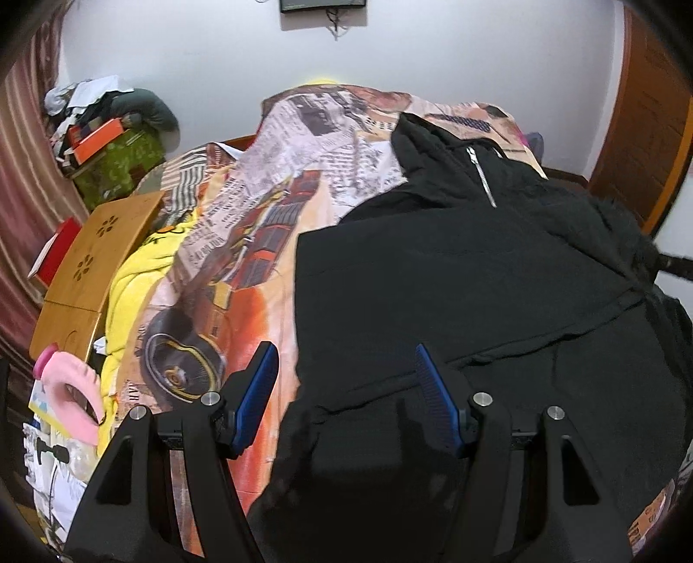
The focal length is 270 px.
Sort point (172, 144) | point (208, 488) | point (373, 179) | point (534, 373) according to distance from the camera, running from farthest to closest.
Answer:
point (172, 144) > point (373, 179) > point (534, 373) > point (208, 488)

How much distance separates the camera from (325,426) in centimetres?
19.2

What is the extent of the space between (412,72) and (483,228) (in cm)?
130.5

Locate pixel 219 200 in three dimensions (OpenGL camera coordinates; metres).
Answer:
(-0.242, 0.149, -0.447)

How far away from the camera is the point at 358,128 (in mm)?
488

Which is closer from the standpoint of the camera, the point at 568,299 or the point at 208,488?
the point at 208,488

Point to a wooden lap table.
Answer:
(95,251)

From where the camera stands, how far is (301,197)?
442 mm

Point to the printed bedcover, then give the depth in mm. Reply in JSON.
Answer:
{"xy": [259, 242], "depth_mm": 384}

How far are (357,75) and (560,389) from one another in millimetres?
1479

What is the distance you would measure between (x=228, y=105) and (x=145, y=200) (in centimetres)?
96.1

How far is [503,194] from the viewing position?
0.301 m

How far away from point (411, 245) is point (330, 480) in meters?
0.244

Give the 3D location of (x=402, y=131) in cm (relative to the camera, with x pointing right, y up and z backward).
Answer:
(9.9, 26.6, -41.7)

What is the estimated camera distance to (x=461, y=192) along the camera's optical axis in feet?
1.032

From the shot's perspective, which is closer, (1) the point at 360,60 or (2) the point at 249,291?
(2) the point at 249,291

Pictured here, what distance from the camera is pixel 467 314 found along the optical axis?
8.70 inches

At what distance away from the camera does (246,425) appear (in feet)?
0.231

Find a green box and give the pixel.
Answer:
(116, 169)

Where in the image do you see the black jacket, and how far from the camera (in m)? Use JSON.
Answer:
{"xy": [476, 295], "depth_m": 0.233}

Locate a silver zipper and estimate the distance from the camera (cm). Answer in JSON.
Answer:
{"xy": [481, 173], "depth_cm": 31.8}

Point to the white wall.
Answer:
(433,56)

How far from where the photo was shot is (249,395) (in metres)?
0.079
